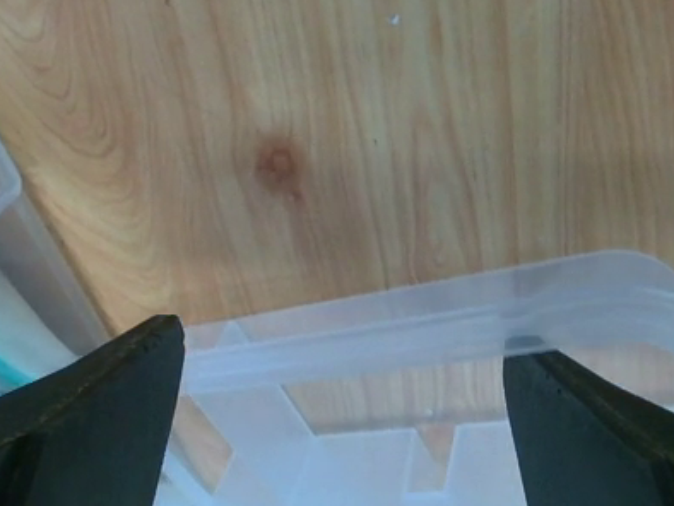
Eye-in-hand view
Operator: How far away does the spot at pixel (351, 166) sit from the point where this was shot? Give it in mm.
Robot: 149 mm.
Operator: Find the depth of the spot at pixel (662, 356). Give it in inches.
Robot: 6.2 in.
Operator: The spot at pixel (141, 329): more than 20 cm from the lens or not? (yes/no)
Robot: No.
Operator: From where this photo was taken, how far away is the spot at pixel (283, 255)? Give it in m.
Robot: 0.171 m.
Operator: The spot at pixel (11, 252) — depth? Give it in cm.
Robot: 18.5 cm.
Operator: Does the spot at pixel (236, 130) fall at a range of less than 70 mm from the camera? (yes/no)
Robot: No.
